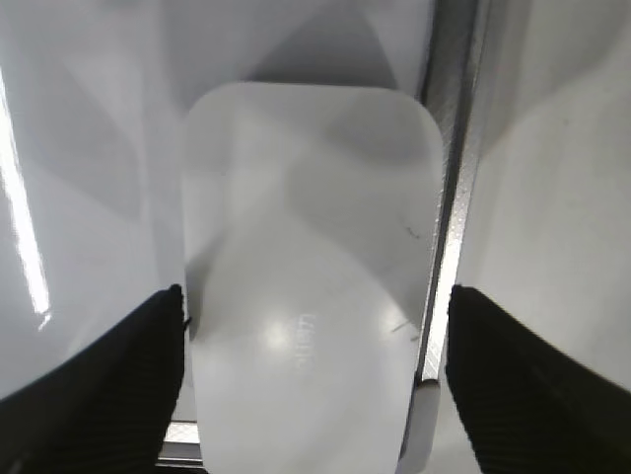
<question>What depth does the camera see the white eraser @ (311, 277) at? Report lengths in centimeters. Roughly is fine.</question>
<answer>~12 centimetres</answer>
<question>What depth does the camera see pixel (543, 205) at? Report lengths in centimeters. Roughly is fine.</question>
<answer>~16 centimetres</answer>
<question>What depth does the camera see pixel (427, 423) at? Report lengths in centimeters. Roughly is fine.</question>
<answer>~18 centimetres</answer>
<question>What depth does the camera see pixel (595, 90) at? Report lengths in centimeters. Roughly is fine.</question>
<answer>~14 centimetres</answer>
